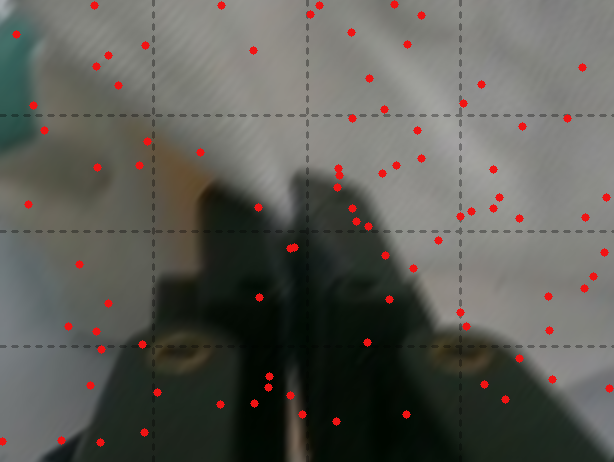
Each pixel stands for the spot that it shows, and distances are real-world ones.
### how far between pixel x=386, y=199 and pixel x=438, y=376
Roughly 55 mm.

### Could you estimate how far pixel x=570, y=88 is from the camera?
Roughly 117 mm.

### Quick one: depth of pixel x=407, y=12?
Roughly 106 mm.

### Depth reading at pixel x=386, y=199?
Roughly 125 mm.

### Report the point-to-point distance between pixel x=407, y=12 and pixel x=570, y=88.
Roughly 29 mm.

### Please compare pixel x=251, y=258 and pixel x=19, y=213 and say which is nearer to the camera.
Pixel x=251, y=258.

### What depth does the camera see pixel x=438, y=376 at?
Roughly 73 mm.

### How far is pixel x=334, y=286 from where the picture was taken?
Roughly 85 mm.

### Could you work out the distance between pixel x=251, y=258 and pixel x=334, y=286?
Roughly 12 mm.

